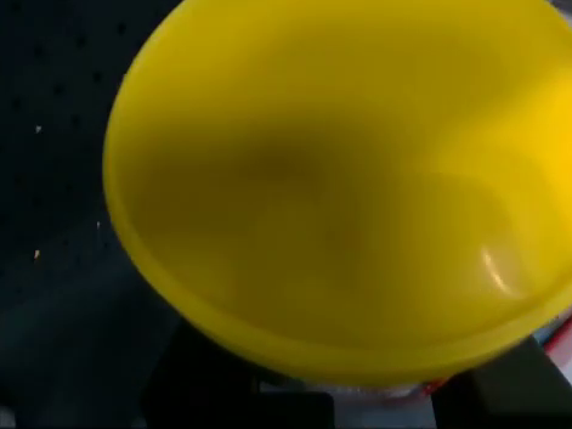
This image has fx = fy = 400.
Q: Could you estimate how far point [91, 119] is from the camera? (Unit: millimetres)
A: About 297 mm.
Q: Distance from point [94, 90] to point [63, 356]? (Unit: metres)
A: roughly 0.199 m
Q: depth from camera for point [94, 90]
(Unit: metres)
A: Close to 0.288 m.
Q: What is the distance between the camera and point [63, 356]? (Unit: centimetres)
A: Depth: 30.4 cm.
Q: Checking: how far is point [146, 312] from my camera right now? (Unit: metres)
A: 0.325 m, roughly.
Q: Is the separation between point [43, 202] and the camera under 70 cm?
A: yes
